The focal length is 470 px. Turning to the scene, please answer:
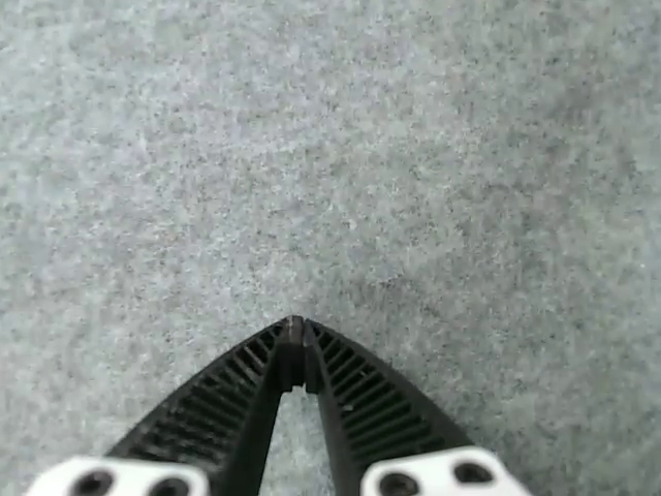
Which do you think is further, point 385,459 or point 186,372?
point 186,372

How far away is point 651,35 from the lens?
14.0 cm

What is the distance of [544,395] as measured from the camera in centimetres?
13.1

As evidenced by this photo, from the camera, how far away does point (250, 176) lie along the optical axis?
144 mm

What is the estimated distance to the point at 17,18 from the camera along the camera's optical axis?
157 mm

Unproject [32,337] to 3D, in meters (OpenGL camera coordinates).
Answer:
(-0.087, -0.028, -0.143)

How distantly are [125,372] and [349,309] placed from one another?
69 millimetres

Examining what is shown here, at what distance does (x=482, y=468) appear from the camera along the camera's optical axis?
7.5 centimetres

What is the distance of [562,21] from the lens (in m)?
0.142

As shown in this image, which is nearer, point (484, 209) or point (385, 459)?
point (385, 459)

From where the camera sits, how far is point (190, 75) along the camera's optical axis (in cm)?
14.9

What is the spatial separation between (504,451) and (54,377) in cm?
13.2

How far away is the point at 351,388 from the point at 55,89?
0.133 m

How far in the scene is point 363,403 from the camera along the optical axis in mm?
95

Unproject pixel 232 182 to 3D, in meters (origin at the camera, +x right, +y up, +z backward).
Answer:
(-0.026, 0.019, -0.144)

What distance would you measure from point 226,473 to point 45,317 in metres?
0.097

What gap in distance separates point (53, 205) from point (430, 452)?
0.131m

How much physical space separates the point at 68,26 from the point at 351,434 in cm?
15.4

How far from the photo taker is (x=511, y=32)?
0.143 meters

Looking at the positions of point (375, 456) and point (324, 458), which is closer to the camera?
point (375, 456)

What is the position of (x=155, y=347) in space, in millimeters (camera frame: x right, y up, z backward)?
(-49, -30, -140)
